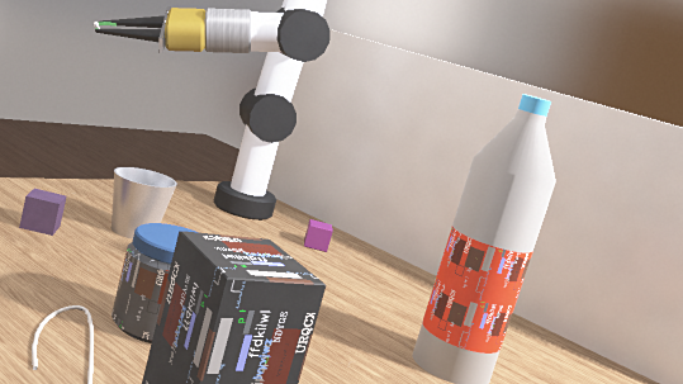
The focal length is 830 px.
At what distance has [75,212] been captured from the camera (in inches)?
43.09

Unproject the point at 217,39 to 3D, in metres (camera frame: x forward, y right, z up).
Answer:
(1.189, -0.181, 0.221)

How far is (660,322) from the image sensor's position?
1.09 meters

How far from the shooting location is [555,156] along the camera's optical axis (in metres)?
1.18

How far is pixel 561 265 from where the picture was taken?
1173 millimetres

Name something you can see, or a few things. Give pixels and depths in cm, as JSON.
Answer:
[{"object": "cup", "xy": [138, 199], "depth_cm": 103.4}, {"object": "block", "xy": [42, 212], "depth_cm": 97.5}, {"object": "bottle", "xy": [488, 251], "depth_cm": 87.3}]

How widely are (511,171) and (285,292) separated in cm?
45.4

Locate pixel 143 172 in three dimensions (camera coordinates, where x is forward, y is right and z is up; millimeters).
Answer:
(1103, -267, 26)

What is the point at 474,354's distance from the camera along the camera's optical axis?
896mm

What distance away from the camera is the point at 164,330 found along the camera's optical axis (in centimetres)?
49.3

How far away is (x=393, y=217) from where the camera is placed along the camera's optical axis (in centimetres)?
133.9

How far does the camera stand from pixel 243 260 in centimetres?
47.1
